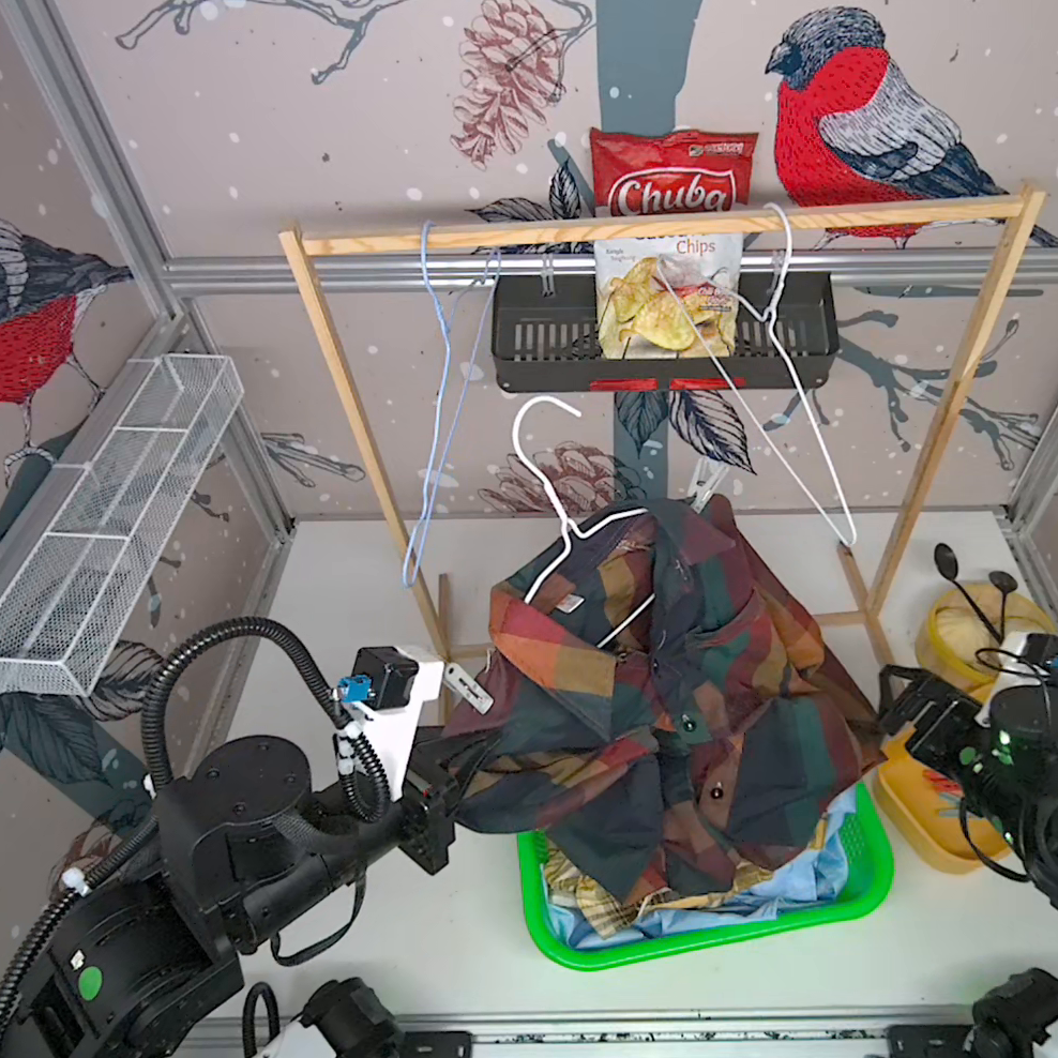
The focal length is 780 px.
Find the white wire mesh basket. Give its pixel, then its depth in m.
(77, 560), 0.763 m
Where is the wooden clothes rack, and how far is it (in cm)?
(420, 580), 94.3 cm
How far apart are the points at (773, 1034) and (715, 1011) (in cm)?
6.1
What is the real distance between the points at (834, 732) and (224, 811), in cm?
57.8
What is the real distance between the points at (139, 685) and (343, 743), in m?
0.63
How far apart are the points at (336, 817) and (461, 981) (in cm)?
46.7
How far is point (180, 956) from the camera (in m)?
0.40
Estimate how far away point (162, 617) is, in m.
0.98
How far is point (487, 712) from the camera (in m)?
0.56
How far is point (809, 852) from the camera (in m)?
0.81
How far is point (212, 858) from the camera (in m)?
0.39
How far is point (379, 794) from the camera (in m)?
0.46
